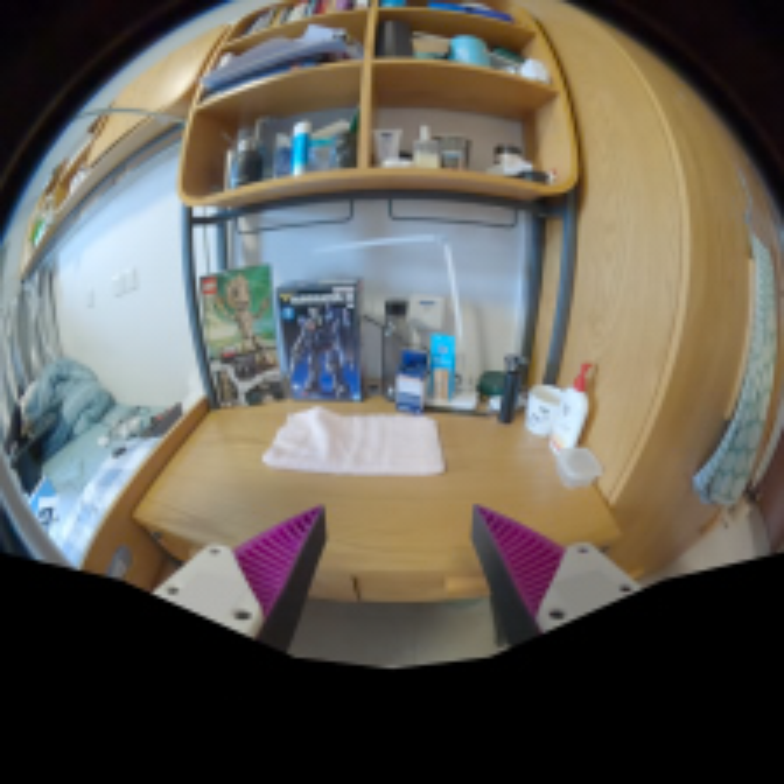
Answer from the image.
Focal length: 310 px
Find the blue bottle in the image. Is the towel stand boxes at pixel (316, 337) to the right or left of it?

left

In terms of the image's left and right, which way does the white box at pixel (558, 418) go to reach the towel stand boxes at pixel (316, 337)?

left

Left or right: which way does the white box at pixel (558, 418) travel to reach the white towel at pixel (355, 442) in this shot?

left

